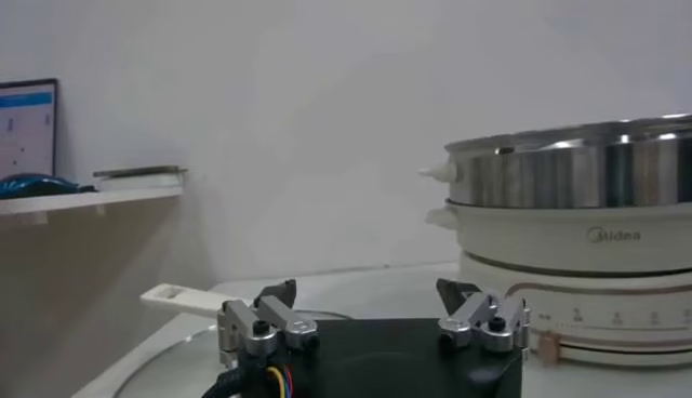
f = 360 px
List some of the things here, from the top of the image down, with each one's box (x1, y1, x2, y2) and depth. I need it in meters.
1. white electric cooker: [422, 115, 692, 366], 0.307 m
2. blue computer mouse: [0, 173, 94, 199], 0.510 m

